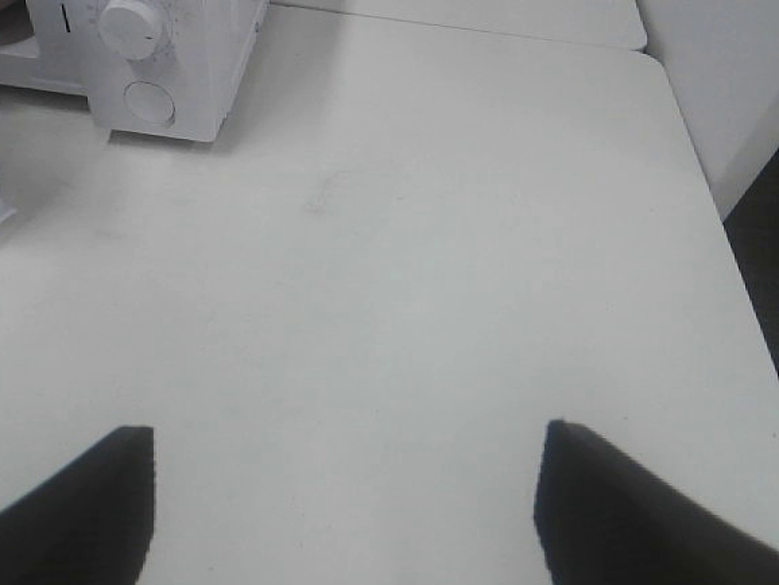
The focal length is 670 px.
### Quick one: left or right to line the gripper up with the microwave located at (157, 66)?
Left

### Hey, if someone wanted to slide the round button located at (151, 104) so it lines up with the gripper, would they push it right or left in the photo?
Right

